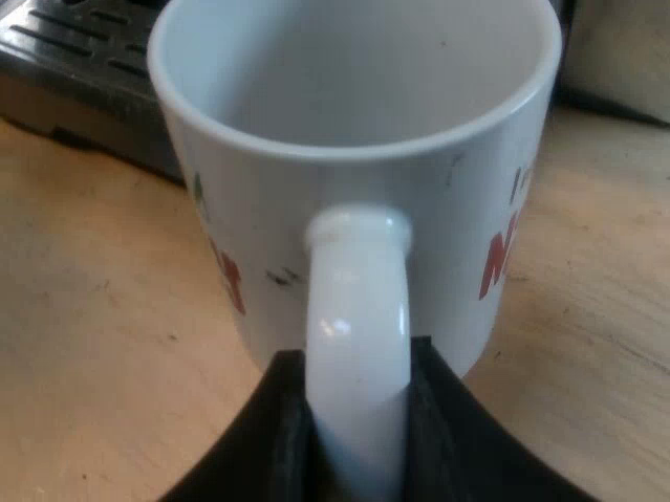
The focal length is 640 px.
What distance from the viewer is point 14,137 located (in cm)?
41.9

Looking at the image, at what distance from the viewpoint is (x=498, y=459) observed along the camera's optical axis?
7.4 centimetres

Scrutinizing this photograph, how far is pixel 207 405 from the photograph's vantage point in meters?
0.29

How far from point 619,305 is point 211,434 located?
0.20m

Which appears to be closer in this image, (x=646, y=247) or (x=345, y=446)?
(x=345, y=446)

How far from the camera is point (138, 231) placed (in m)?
0.36

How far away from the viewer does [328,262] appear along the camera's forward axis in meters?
0.10

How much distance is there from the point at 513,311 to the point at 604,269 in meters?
0.05

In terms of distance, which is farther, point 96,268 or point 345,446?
point 96,268

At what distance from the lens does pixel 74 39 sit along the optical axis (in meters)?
0.36

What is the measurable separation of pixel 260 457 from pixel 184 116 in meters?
0.07

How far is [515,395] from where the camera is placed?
0.28 m

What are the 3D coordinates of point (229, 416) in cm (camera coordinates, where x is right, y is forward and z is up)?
(-4.8, 29.1, -7.5)

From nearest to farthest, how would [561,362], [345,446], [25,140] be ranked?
[345,446] < [561,362] < [25,140]

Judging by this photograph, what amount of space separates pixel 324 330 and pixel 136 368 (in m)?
0.24

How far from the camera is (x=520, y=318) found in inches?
11.94

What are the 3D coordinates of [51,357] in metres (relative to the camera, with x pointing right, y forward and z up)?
(-0.140, 0.320, -0.053)
